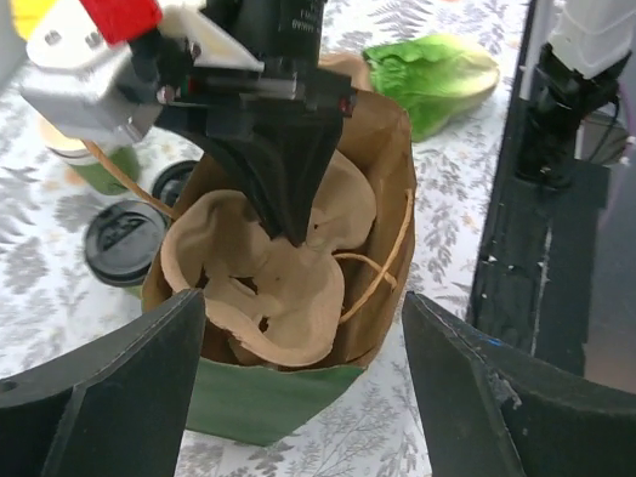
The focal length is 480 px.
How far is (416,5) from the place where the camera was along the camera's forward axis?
755 mm

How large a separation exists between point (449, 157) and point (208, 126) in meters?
0.485

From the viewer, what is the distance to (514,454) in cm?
7.1

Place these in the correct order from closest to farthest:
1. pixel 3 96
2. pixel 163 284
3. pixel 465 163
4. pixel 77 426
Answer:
pixel 77 426 < pixel 163 284 < pixel 465 163 < pixel 3 96

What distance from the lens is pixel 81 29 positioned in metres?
0.151

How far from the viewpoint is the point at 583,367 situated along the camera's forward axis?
512mm

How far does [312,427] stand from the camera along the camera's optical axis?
19.20 inches

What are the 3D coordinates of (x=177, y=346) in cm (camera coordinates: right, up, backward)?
(-3.6, -2.8, -12.1)

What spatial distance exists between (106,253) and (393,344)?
0.313 meters

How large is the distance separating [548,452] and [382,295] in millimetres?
221

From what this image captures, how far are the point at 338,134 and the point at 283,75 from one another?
9.1 centimetres

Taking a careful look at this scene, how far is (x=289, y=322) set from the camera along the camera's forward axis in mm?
275

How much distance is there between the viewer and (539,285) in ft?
1.815

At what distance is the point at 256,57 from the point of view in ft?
0.653

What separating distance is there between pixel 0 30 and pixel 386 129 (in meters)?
0.658

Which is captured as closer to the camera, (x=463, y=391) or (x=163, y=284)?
(x=463, y=391)

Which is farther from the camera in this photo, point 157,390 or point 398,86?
point 398,86

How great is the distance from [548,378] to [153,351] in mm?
78

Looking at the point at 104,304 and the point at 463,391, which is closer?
the point at 463,391

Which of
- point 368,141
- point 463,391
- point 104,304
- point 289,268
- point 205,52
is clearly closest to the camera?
point 463,391

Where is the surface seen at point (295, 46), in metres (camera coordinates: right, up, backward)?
(-0.010, 0.087, -0.217)

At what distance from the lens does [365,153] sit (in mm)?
364

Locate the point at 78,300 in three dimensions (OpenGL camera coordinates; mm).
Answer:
(-282, -73, -549)
